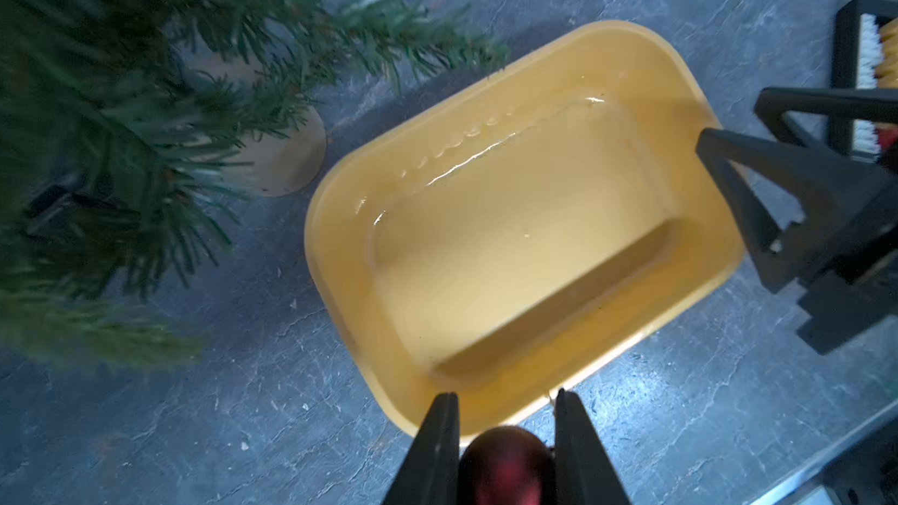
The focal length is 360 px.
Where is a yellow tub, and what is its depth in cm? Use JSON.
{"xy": [524, 227], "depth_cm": 27.2}
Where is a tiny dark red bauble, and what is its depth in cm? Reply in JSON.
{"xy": [506, 467], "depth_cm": 7.5}
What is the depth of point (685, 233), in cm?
27.0
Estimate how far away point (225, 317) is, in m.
0.252
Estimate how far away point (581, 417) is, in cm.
8.1
